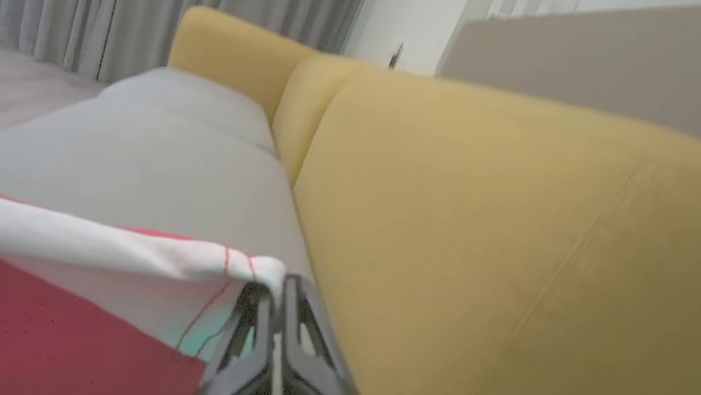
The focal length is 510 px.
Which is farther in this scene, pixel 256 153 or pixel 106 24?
pixel 106 24

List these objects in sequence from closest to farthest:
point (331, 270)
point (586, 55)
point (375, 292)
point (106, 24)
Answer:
point (375, 292), point (331, 270), point (586, 55), point (106, 24)

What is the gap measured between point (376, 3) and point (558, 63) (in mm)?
2033

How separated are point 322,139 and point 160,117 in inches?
15.86

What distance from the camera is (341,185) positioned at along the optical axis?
0.96 metres

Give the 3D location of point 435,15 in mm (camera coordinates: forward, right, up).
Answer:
(1879, 282, 617)

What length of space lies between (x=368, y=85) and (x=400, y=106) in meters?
0.33

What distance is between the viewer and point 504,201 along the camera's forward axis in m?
0.47

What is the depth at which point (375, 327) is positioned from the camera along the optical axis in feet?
1.85

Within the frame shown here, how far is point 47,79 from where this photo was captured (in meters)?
2.71

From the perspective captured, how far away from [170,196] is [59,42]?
10.068 feet

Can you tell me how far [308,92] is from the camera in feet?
5.72

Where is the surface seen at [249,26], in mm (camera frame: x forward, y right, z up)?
(2576, -504, 847)

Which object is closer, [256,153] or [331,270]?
[331,270]

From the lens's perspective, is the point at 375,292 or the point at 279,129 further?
the point at 279,129

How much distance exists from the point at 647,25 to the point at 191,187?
2.496 ft

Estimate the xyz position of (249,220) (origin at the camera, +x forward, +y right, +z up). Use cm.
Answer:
(79.5, -15.9, -3.6)

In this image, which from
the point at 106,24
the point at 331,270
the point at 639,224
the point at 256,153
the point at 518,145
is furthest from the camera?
the point at 106,24

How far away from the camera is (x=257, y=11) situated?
3342 mm

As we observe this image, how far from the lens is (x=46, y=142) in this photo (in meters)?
0.72

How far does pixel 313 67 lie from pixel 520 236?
163.5 cm

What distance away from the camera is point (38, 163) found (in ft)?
2.09

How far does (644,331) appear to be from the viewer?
0.40 metres
